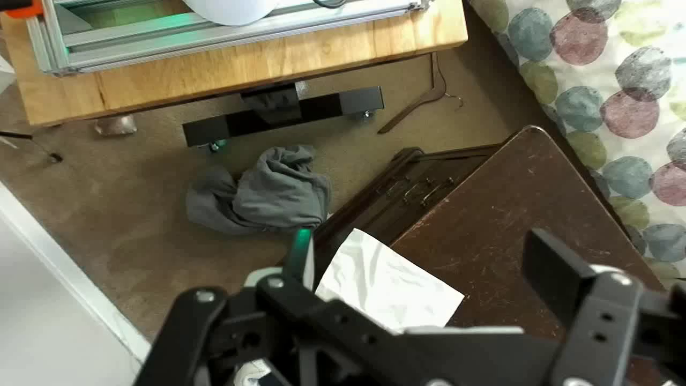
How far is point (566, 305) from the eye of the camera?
13.0 cm

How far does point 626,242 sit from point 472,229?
0.251 metres

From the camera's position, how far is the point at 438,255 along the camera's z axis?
1.957 feet

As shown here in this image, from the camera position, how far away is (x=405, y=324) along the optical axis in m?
0.588

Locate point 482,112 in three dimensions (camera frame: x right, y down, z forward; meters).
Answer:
(0.474, -0.288, 1.364)

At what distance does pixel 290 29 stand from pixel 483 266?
0.457 m

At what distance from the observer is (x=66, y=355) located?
1.084 metres

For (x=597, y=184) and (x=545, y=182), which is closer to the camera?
(x=545, y=182)

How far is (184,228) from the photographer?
1335 mm

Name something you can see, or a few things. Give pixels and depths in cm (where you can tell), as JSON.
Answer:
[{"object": "wrinkled white sheet", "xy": [388, 281], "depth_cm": 58.8}, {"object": "grey cloth", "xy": [274, 193], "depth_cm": 121.0}, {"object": "hanger", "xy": [418, 102]}, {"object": "wooden table", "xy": [268, 59], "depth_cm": 59.1}]

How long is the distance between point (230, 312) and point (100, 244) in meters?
1.464

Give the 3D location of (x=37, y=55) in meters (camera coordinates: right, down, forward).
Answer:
(-0.429, -0.195, 0.547)

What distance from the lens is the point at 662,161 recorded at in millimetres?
1027

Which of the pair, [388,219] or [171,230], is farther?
[171,230]

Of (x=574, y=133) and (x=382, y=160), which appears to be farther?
(x=382, y=160)

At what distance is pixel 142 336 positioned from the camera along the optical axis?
1368 mm

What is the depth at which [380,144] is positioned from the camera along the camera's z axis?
134.5 cm

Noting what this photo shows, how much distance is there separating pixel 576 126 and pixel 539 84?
160 millimetres
